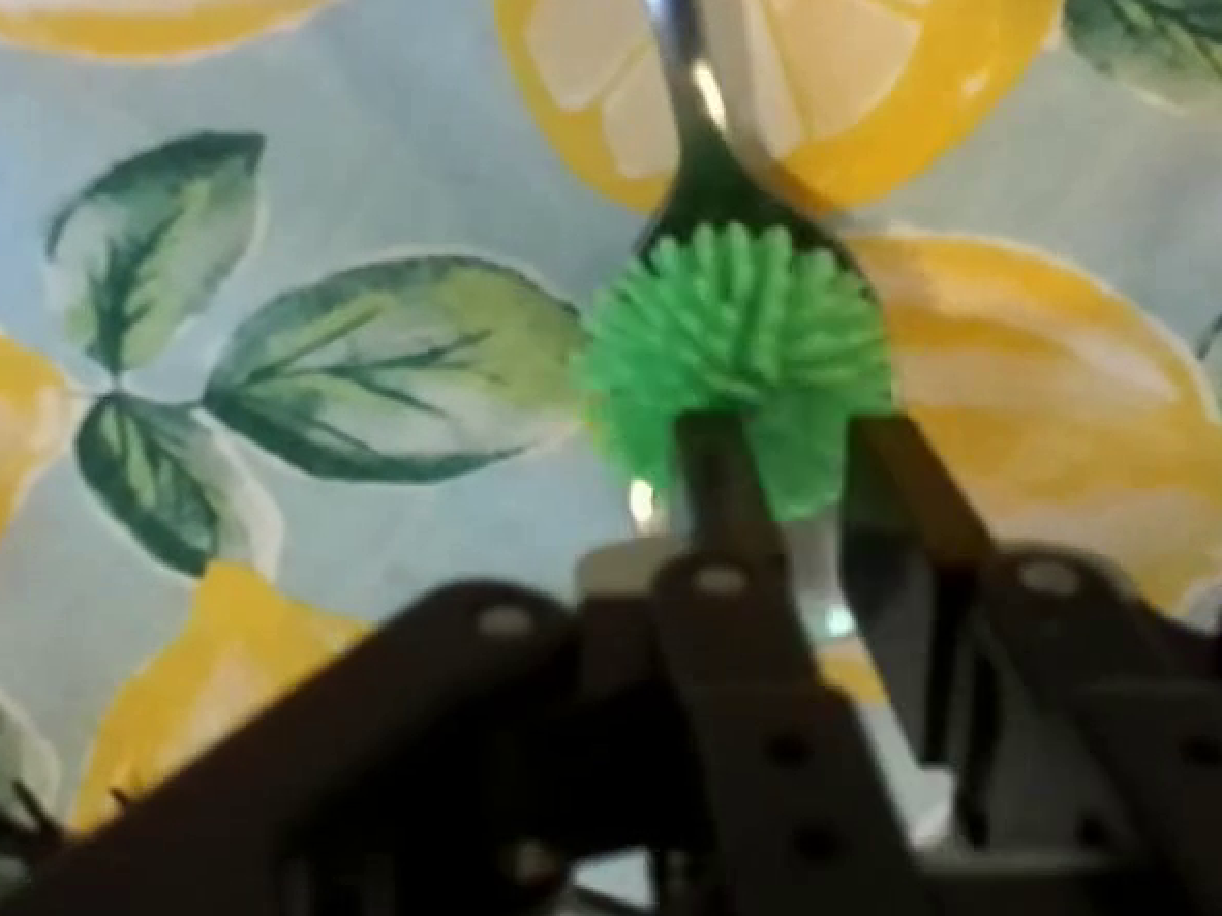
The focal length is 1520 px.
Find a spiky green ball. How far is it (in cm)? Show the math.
Pixel: (735, 325)
Opposite edges: (586, 329), (892, 399)
Size in the image = √((892 - 586)² + (399 - 329)²) = 314 px
Physical size ≈ 4.0 cm
Depth = focal length × physical size / size in the image = 1520 × 4.0 / 314 = 19.4 cm
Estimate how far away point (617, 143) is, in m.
0.200
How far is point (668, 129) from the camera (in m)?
0.200
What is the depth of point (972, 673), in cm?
12.9
